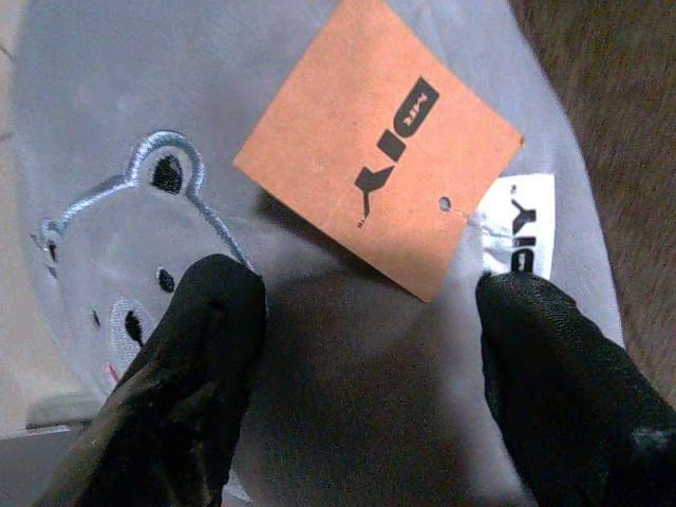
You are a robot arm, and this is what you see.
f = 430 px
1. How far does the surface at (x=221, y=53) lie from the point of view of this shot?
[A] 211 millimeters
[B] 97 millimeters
[B]
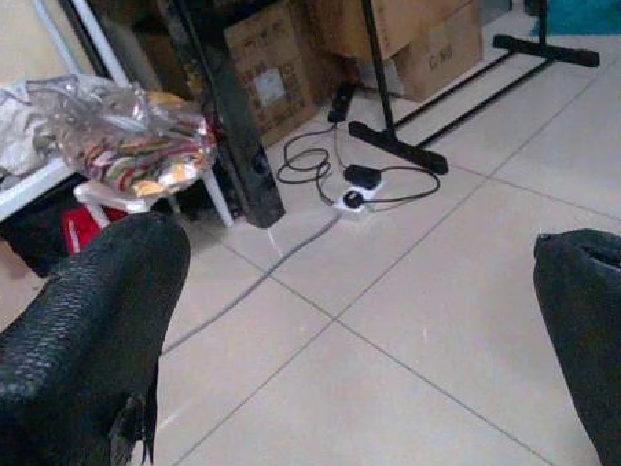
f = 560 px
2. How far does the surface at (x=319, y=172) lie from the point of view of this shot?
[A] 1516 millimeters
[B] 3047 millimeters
[A]
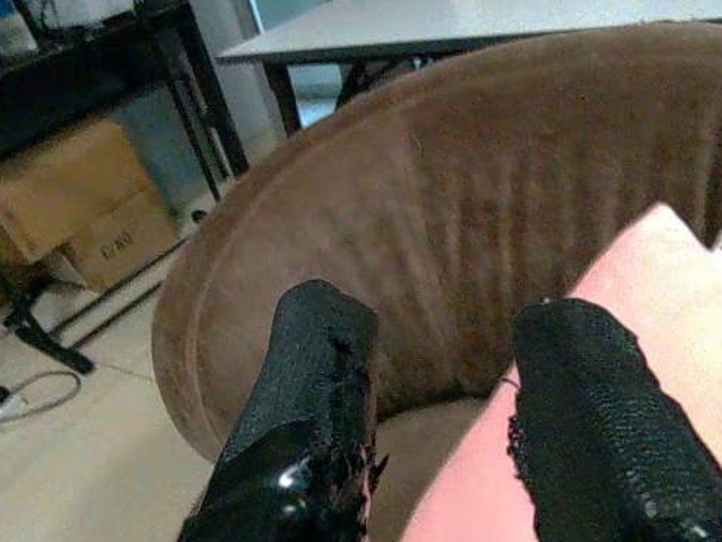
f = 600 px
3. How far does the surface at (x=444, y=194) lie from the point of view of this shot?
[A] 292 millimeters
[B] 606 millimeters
[B]
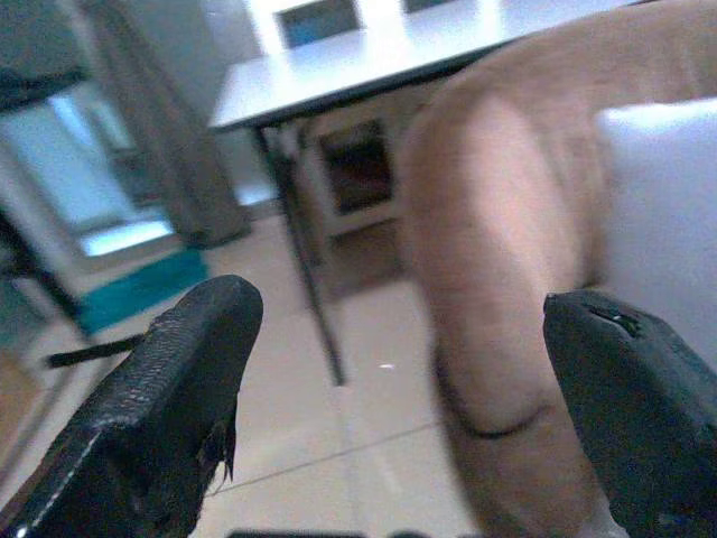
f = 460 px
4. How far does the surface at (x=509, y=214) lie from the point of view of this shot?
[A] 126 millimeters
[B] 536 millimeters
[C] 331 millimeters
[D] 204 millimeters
[B]
